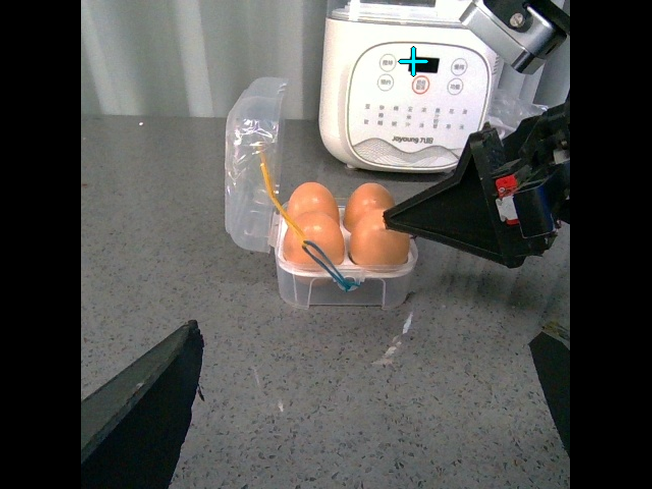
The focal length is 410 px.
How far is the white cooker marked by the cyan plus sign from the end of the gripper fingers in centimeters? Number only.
38.7

